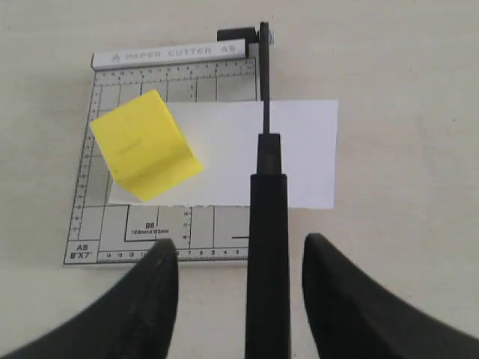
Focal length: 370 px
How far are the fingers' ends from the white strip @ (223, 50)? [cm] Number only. 32.0
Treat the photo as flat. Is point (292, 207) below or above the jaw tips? above
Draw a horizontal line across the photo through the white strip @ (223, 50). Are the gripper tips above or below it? below
